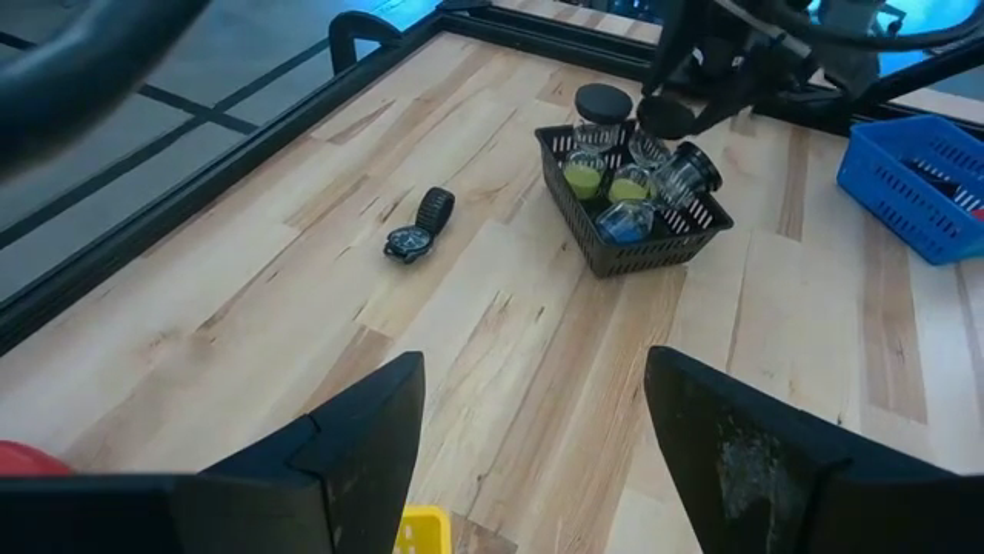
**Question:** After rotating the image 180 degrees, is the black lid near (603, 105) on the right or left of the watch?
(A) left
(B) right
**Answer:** A

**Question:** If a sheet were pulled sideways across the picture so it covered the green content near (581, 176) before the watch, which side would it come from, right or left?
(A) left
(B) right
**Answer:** B

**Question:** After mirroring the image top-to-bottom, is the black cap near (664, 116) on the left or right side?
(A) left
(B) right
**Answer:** B

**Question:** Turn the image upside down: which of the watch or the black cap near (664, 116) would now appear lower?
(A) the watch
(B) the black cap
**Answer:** B

